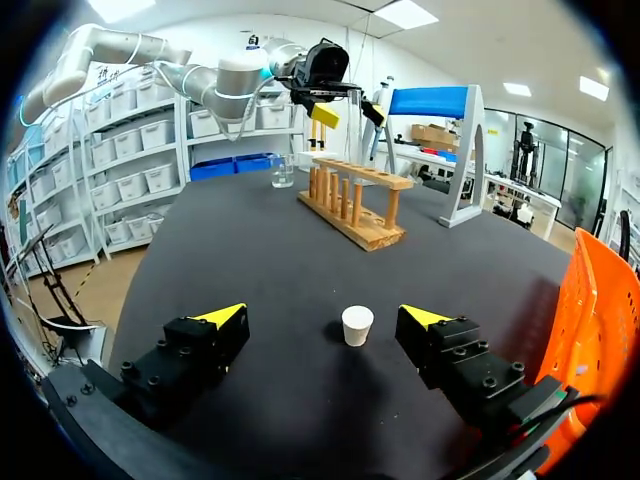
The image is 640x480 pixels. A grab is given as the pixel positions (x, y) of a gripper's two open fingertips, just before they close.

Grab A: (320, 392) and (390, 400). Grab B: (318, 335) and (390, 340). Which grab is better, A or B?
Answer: B

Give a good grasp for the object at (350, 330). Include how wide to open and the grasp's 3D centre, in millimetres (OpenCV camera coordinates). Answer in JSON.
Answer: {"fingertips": [[326, 329], [383, 337]], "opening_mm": 42, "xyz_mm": [22, 73, 140]}

